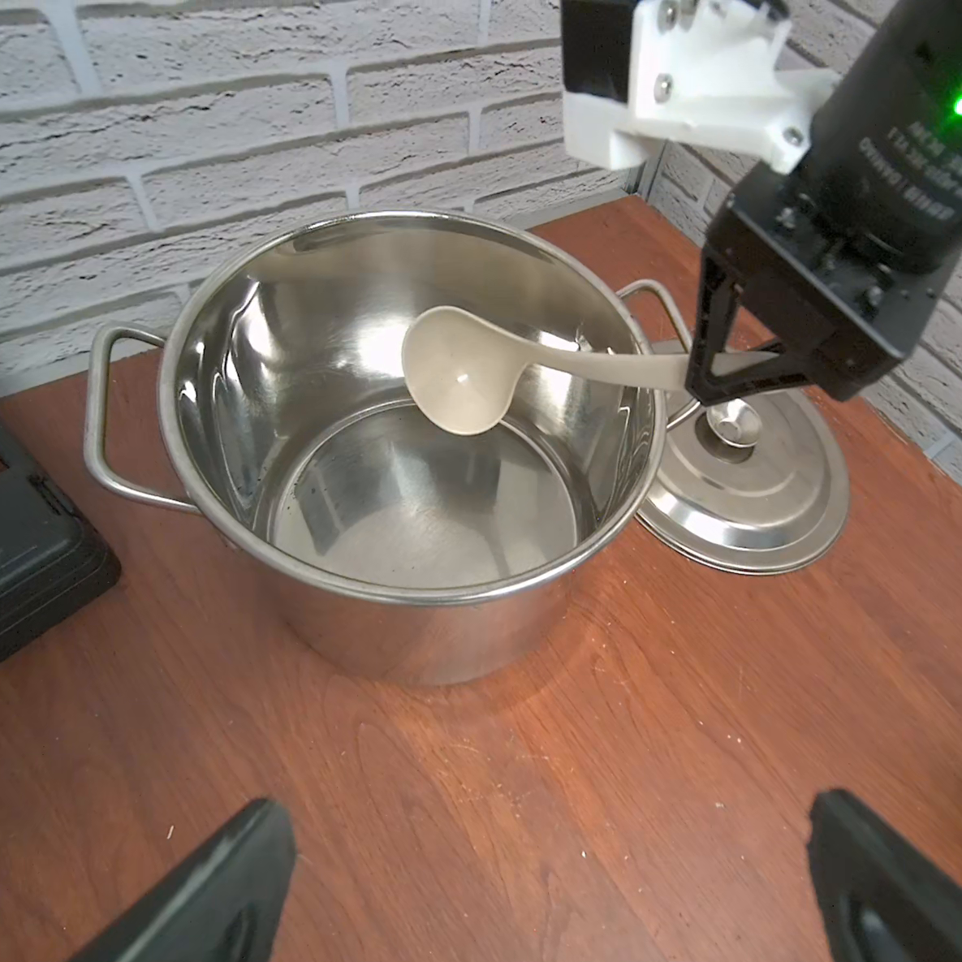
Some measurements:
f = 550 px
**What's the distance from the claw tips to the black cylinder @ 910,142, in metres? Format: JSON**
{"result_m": 0.173}

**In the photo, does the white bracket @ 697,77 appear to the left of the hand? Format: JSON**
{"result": false}

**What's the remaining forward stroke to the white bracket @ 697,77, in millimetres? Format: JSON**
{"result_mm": 151}

